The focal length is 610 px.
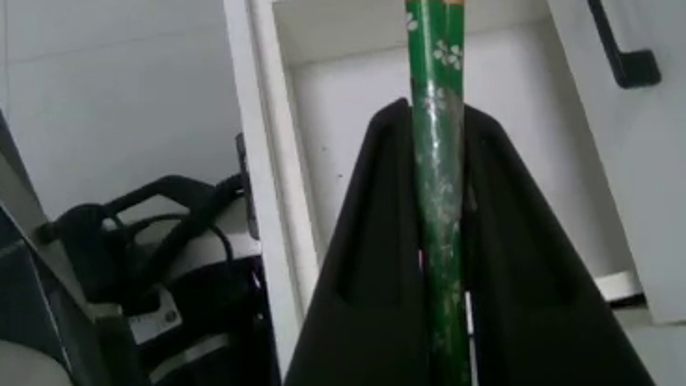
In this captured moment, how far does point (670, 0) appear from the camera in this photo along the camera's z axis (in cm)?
30.1

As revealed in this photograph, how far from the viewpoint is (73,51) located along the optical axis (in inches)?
43.94

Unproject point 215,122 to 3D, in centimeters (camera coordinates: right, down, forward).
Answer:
(-21.7, -12.1, 104.4)

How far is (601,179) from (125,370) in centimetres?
47.2

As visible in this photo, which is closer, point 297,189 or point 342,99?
point 297,189

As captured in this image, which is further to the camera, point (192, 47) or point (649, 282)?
point (192, 47)

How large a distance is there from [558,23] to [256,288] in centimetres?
50.4

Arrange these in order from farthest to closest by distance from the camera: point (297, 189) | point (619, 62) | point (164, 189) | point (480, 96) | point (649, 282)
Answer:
point (164, 189)
point (480, 96)
point (297, 189)
point (649, 282)
point (619, 62)

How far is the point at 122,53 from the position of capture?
3.604 feet

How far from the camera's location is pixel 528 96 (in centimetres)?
62.3

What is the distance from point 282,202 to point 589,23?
25.9 cm

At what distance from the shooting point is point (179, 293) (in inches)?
30.72

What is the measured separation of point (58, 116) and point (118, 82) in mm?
118

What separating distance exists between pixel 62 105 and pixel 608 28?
998mm

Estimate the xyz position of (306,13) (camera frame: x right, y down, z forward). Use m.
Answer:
(-0.035, -0.167, 0.558)

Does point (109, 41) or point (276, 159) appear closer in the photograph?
point (276, 159)

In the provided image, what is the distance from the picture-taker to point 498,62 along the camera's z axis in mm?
633

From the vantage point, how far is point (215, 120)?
1044 mm

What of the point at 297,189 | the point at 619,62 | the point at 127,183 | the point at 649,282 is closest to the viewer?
the point at 619,62

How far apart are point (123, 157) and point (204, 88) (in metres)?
0.177

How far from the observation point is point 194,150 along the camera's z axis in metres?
1.040

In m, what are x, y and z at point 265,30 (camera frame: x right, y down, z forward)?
(-0.066, -0.138, 0.513)

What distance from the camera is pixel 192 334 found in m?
0.792
